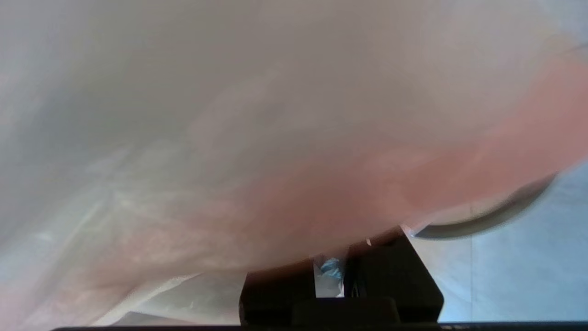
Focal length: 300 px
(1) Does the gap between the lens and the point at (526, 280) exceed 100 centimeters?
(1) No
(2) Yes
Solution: (1) No
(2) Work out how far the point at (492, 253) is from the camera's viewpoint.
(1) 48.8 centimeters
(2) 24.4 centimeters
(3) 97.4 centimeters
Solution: (1) 48.8 centimeters
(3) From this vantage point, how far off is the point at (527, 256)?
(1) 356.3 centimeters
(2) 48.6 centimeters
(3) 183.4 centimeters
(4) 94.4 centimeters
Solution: (2) 48.6 centimeters
